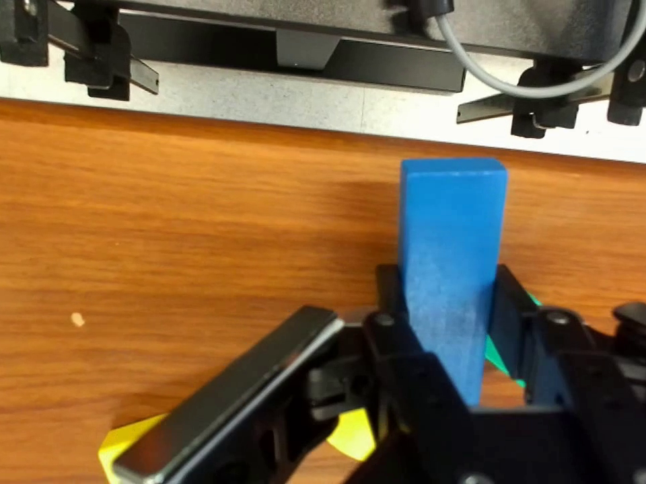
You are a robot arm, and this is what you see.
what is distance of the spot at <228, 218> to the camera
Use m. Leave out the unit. 0.205
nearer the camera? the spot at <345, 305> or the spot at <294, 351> spot at <294, 351>
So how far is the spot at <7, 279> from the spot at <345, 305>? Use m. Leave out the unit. 0.131
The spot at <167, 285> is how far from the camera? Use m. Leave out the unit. 0.208
